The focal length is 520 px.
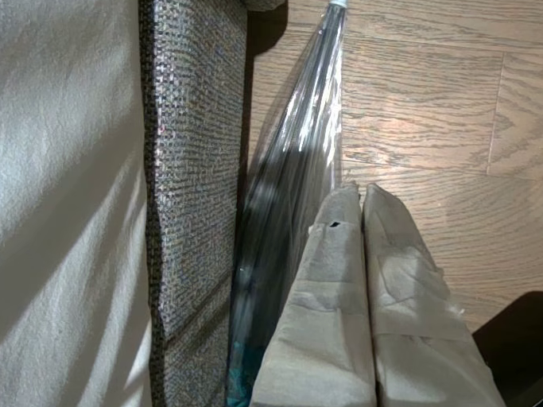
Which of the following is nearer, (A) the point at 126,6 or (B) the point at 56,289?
(B) the point at 56,289

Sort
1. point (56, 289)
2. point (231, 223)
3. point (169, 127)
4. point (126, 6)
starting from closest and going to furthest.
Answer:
point (56, 289), point (126, 6), point (169, 127), point (231, 223)

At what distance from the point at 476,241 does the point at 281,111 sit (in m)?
0.26

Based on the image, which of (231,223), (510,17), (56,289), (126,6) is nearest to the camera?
(56,289)

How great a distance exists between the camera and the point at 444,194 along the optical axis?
558mm

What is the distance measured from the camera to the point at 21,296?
6.18 inches

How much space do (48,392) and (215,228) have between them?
22.0 cm

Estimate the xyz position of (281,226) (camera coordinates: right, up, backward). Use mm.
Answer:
(11, -25, -540)

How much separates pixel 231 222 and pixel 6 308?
30.1 cm

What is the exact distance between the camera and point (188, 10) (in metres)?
0.28

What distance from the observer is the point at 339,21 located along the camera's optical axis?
53.3 centimetres

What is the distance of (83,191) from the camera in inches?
7.40

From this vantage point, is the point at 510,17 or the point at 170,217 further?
the point at 510,17

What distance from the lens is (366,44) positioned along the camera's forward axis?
1.801ft

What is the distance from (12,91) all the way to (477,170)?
0.50 m

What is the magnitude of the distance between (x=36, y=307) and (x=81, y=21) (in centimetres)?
9.7

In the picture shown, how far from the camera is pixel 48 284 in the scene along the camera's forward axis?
171mm

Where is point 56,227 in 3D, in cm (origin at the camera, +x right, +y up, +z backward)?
(-7.0, -0.8, -17.3)

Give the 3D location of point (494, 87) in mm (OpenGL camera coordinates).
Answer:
(240, 124, -539)

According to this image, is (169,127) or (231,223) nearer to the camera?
(169,127)

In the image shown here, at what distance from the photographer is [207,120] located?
0.33m

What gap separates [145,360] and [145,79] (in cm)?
13.9

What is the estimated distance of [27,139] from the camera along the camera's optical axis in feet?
0.51
